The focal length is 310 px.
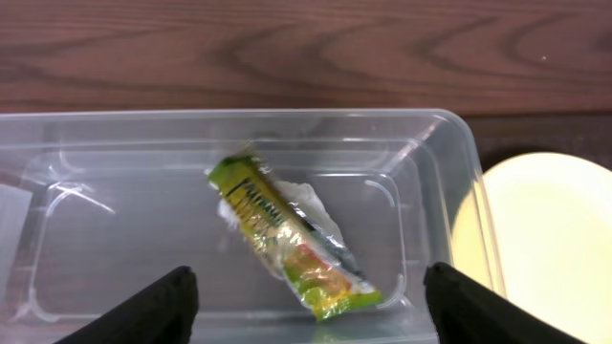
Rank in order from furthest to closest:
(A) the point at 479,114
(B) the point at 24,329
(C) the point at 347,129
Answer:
(A) the point at 479,114 → (B) the point at 24,329 → (C) the point at 347,129

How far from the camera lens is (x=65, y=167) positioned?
0.829 feet

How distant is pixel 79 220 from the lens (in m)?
0.251

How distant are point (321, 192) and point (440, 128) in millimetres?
114

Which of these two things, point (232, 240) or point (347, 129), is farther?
point (232, 240)

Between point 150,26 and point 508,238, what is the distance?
15.29 inches

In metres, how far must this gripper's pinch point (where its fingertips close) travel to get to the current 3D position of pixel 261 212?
0.115

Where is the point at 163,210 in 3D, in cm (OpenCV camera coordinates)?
(-12.0, 3.2, 25.6)

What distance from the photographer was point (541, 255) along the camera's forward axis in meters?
0.258

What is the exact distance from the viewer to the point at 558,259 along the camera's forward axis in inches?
10.14

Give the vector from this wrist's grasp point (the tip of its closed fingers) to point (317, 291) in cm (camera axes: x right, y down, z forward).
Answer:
(0.7, 3.9, 9.3)

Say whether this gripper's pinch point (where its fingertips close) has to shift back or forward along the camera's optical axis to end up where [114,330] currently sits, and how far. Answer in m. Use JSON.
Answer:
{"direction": "back", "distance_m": 0.032}

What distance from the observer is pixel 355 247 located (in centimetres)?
25.4

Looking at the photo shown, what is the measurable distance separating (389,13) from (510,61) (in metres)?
0.133

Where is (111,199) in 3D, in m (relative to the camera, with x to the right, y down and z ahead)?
(-0.164, 0.022, 0.257)

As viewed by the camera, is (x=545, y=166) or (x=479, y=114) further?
(x=479, y=114)

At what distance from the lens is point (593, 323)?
24.4 cm

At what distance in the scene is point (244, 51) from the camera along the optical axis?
0.306m

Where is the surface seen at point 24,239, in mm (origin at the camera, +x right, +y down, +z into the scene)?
(-224, 53, 243)

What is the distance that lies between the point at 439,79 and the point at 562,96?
4.91 inches

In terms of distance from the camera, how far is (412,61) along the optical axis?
310mm

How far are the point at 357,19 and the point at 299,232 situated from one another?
23.9 centimetres

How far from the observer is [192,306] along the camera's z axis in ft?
0.315

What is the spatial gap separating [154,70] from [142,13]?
2.73 inches

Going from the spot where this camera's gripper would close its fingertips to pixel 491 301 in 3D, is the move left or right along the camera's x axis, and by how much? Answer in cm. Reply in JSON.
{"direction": "right", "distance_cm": 4.0}

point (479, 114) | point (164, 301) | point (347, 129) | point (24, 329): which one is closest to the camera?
point (164, 301)
